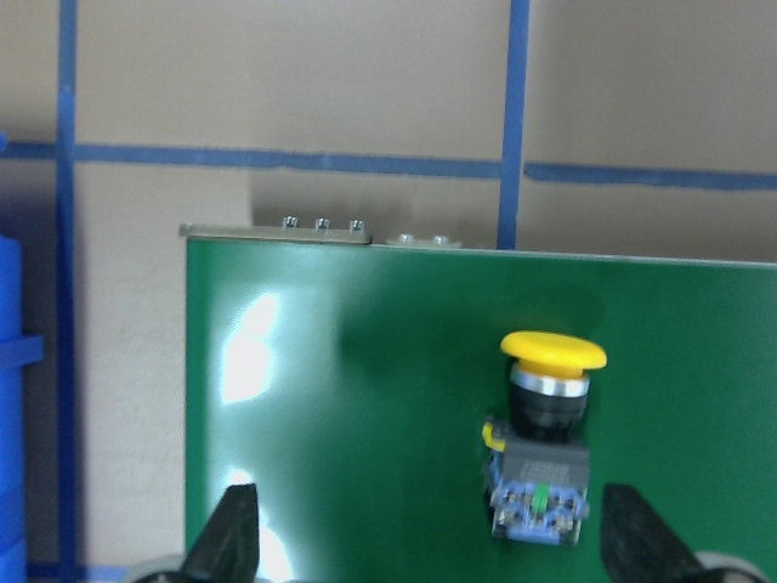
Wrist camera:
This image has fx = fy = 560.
* **the yellow button located at column 543, row 352 aperture needed:** 18 mm
* **measured depth of the yellow button located at column 543, row 352:** 228 mm
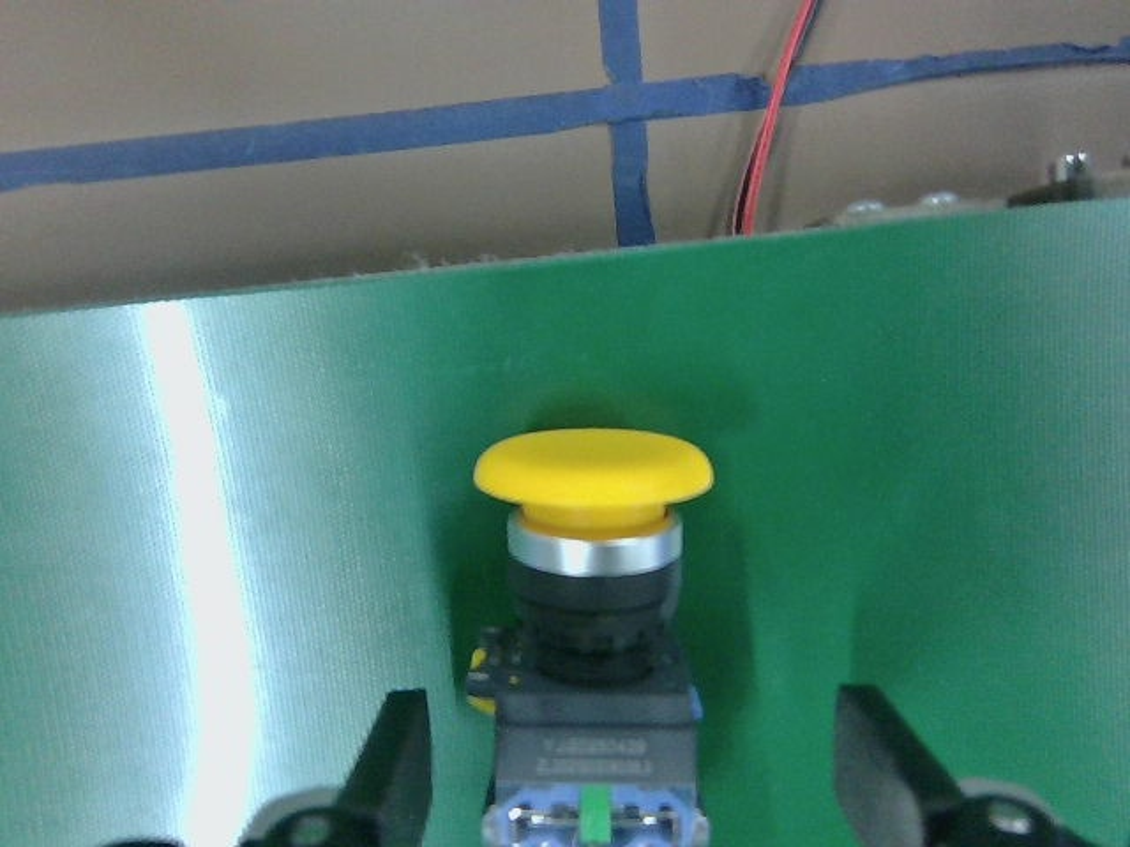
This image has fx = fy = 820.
* **measured depth of the yellow button:** 138 mm
